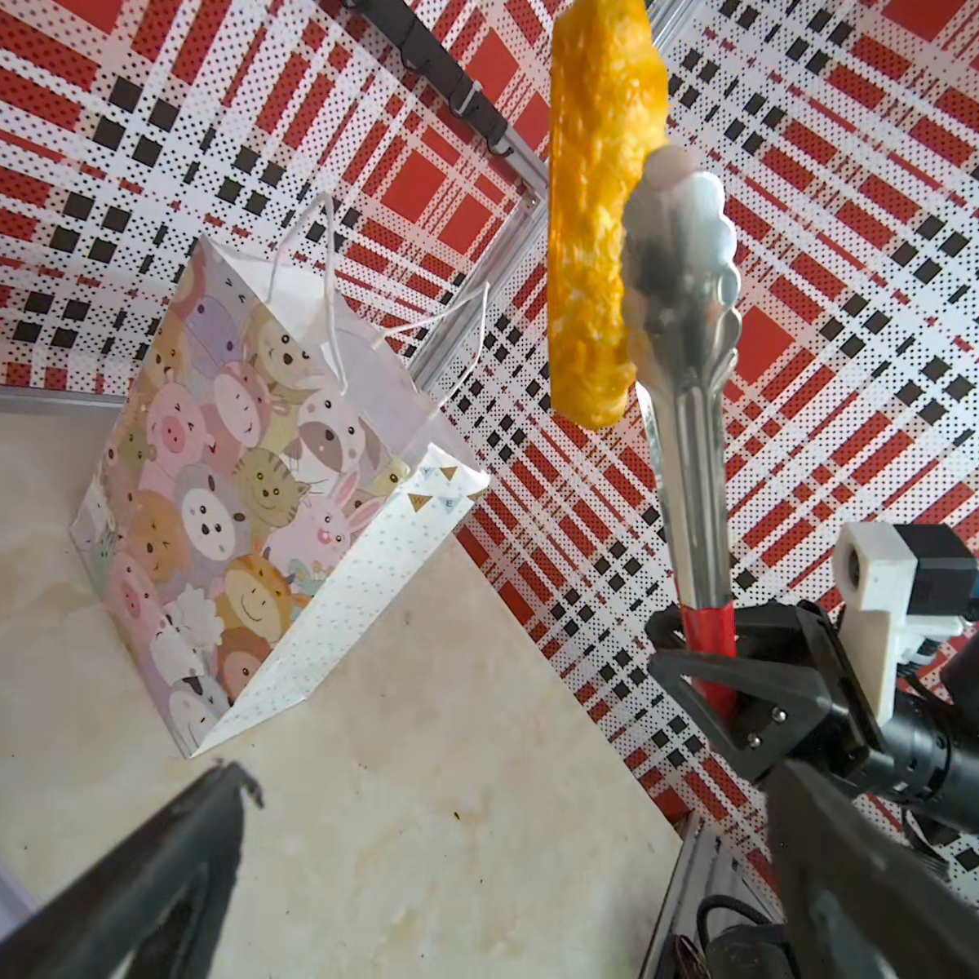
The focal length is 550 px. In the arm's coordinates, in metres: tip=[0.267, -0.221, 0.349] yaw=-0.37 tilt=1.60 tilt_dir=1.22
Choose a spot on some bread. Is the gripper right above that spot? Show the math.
Bread: at (597, 213)
Going straight down, the gripper lands: below the image
Offset right in the image ≈ -0.026 m
Offset up in the image ≈ 0.126 m
Image right, in the arm's axes = (cos(yaw), sin(yaw)) = (cos(-0.37), sin(-0.37)) = (0.932, -0.362)
Image up, in the arm's axes = (-sin(yaw), cos(yaw)) = (0.362, 0.932)
Move = offset right × image right + offset up × image up = -0.026 × (0.932, -0.362) + 0.126 × (0.362, 0.932) = (0.021, 0.127) m
New position = tip + move = (0.267, -0.221) + (0.021, 0.127) = (0.288, -0.094) m
Distance to move = √(0.021² + 0.127²) = 0.129 m
Lined up (within 0.02 m)? 0.129 ≥ 0.02, so no
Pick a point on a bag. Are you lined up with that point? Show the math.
Bag: at (254, 508)
Going straight down, the gripper lands: below the image
Offset right in the image ≈ -0.081 m
Offset up in the image ≈ 0.245 m
Image right, in the arm's axes = (cos(yaw), sin(yaw)) = (cos(-0.37), sin(-0.37)) = (0.932, -0.362)
Image up, in the arm's axes = (-sin(yaw), cos(yaw)) = (0.362, 0.932)
Move = offset right × image right + offset up × image up = -0.081 × (0.932, -0.362) + 0.245 × (0.362, 0.932) = (0.013, 0.258) m
New position = tip + move = (0.267, -0.221) + (0.013, 0.258) = (0.280, 0.037) m
Distance to move = √(0.013² + 0.258²) = 0.258 m
Lined up (within 0.02 m)? 0.258 ≥ 0.02, so no
